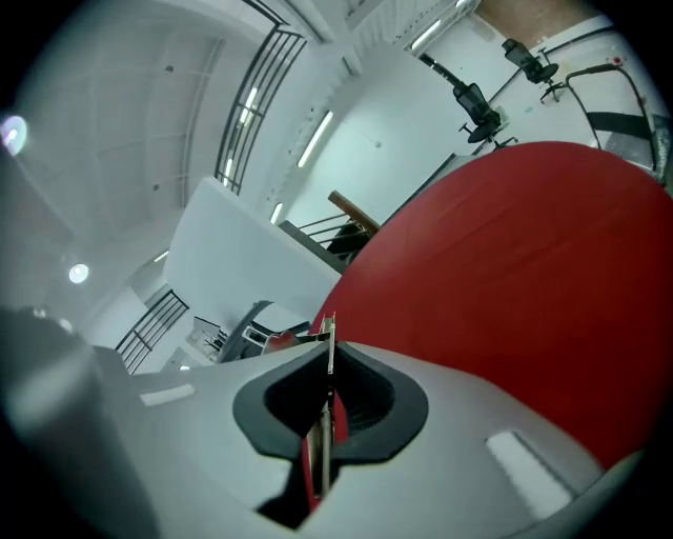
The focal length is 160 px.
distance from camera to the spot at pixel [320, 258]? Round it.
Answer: ~121 cm.
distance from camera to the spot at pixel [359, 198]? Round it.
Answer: ~332 cm.
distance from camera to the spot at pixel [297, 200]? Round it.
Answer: ~368 cm.
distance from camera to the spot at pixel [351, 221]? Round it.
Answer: ~248 cm.
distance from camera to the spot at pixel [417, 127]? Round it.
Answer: ~224 cm.
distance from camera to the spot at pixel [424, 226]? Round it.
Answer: ~43 cm.
